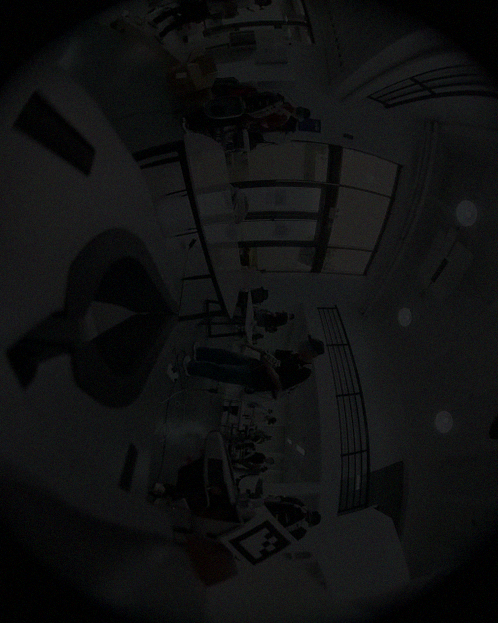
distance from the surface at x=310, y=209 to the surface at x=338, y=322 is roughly 3.71 m
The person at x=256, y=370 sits 1.58 m from the camera.
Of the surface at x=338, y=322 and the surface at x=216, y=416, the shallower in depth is the surface at x=216, y=416.
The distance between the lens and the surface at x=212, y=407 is 2.60 m.
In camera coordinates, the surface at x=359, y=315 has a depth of 4.82 m.
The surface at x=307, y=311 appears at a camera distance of 4.96 m.
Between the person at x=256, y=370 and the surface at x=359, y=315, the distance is 5.27 m.
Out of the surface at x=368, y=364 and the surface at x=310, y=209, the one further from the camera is the surface at x=368, y=364.
